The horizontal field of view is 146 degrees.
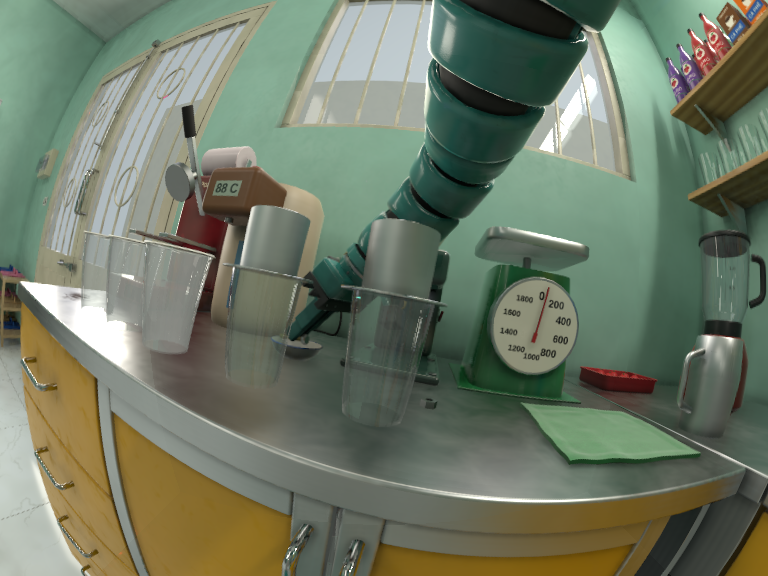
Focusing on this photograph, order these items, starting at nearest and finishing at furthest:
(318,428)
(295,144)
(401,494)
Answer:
(401,494) → (318,428) → (295,144)

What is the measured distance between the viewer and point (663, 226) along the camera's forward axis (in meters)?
0.65

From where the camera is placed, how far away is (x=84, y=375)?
21.4cm

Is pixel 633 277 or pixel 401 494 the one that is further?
pixel 633 277

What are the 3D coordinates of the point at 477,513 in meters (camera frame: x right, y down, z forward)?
(0.056, 0.134, 0.138)

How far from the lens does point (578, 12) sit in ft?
0.23

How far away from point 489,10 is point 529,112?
82 mm

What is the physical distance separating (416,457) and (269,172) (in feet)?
2.97

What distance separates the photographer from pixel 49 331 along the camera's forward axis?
0.22 m

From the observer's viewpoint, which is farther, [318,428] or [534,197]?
[534,197]

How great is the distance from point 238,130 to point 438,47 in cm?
103.5

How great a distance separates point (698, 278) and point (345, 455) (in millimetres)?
1168

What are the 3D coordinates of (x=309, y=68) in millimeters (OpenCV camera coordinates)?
(-283, -834, 911)

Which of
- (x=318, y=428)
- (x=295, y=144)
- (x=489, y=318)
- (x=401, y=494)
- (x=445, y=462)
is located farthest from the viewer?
(x=295, y=144)

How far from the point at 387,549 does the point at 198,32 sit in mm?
2175

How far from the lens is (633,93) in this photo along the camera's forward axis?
687 millimetres

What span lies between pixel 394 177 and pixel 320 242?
270mm

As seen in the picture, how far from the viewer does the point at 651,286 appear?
2.124ft

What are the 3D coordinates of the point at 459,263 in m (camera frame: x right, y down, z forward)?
(0.191, -0.062, 0.744)

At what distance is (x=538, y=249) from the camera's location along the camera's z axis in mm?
445

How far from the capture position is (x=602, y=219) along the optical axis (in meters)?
0.69

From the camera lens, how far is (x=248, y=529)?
17.6 cm

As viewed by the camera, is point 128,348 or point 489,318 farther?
point 489,318
